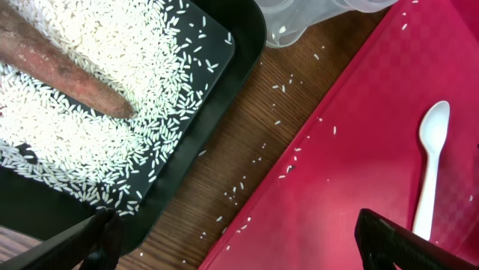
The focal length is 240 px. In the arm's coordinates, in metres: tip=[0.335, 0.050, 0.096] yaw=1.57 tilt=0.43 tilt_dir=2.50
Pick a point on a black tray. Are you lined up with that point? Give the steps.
Black tray: at (40, 211)
Going straight down, the gripper lands at: (203, 162)
Offset right in the image ≈ -0.107 m
Offset up in the image ≈ -0.022 m
Image right, in the arm's axes = (cos(yaw), sin(yaw)) = (cos(1.57), sin(1.57)) = (0.001, 1.000)
Image up, in the arm's axes = (-sin(yaw), cos(yaw)) = (-1.000, 0.001)
Move = offset right × image right + offset up × image up = -0.107 × (0.001, 1.000) + (-0.022) × (-1.000, 0.001) = (0.022, -0.107) m
Target = tip + move = (0.335, 0.050) + (0.022, -0.107) = (0.357, -0.057) m
Distance to move = √(0.022² + (-0.107)²) = 0.109 m
Lined up (within 0.02 m)? 0.109 ≥ 0.02, so no
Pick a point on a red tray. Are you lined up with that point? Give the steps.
Red tray: at (413, 68)
Going straight down, the gripper lands at: (203, 162)
Offset right in the image ≈ 0.208 m
Offset up in the image ≈ 0.087 m
Image right, in the arm's axes = (cos(yaw), sin(yaw)) = (cos(1.57), sin(1.57)) = (0.001, 1.000)
Image up, in the arm's axes = (-sin(yaw), cos(yaw)) = (-1.000, 0.001)
Move = offset right × image right + offset up × image up = 0.208 × (0.001, 1.000) + 0.087 × (-1.000, 0.001) = (-0.087, 0.208) m
Target = tip + move = (0.335, 0.050) + (-0.087, 0.208) = (0.248, 0.258) m
Distance to move = √((-0.087)² + 0.208²) = 0.225 m
Lined up (within 0.02 m)? 0.225 ≥ 0.02, so no
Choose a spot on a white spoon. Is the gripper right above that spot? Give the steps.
White spoon: at (432, 128)
Going straight down, the gripper lands at: (203, 162)
Offset right in the image ≈ 0.243 m
Offset up in the image ≈ 0.026 m
Image right, in the arm's axes = (cos(yaw), sin(yaw)) = (cos(1.57), sin(1.57)) = (0.001, 1.000)
Image up, in the arm's axes = (-sin(yaw), cos(yaw)) = (-1.000, 0.001)
Move = offset right × image right + offset up × image up = 0.243 × (0.001, 1.000) + 0.026 × (-1.000, 0.001) = (-0.026, 0.243) m
Target = tip + move = (0.335, 0.050) + (-0.026, 0.243) = (0.309, 0.293) m
Distance to move = √((-0.026)² + 0.243²) = 0.244 m
Lined up (within 0.02 m)? 0.244 ≥ 0.02, so no
